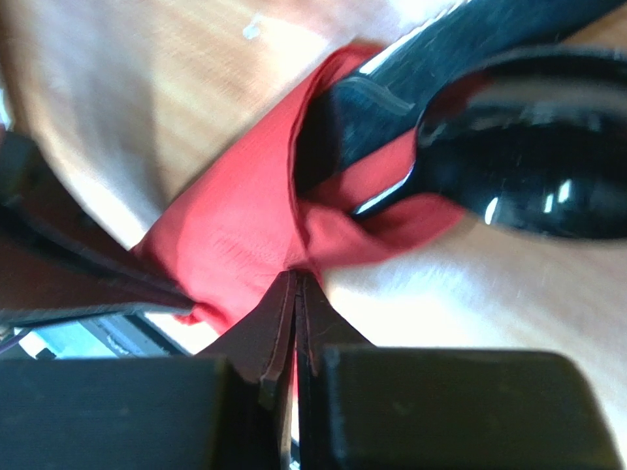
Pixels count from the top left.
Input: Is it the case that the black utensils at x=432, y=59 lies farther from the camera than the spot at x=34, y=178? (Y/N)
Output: N
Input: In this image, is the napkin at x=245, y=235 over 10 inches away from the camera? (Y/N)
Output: N
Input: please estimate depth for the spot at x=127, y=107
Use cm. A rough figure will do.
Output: It's roughly 16 centimeters from the lens.
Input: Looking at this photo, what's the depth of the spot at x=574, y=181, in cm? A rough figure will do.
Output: That's 7 centimeters.
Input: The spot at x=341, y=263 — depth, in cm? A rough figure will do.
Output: 13 centimeters.
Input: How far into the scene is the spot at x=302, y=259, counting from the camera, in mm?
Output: That's 129 millimeters.
